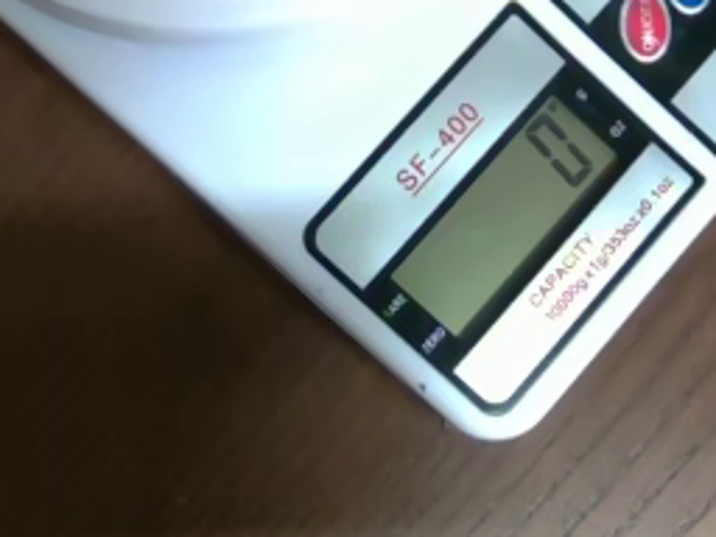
Operator: Jaw opening for the display? Tell me briefly.
Robot: A grasp on the display requires a jaw opening of about 1.9 centimeters.
Operator: Tell me how long the display is, end to end. Tell me briefly.
Robot: At its longest, the display measures roughly 5.0 centimeters.
